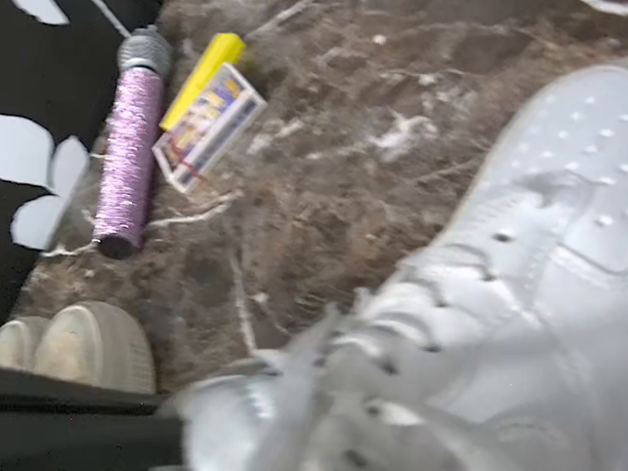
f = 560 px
> For this image, determine the depth of the spot at pixel <139, 272>. Report lengths in cm. Reply in plain English.
43.0 centimeters or so.
> please estimate depth for the spot at pixel <21, 385>
Report lengths in cm. Reply in plain English.
Roughly 13.6 centimeters.
> I need to know: is the spot at pixel <130, 62> nearer the camera than the spot at pixel <468, 320> is? Write 1 for yes and 0 for no.
0
> At what distance from the camera does the spot at pixel <80, 467> appear? Report lengths in cm. Reply in plain English.
Close to 12.1 centimeters.
> Please tell me the depth of the spot at pixel <247, 284> as seen from the camera. Report lengths in cm. Reply in plain English.
Depth: 34.9 centimeters.
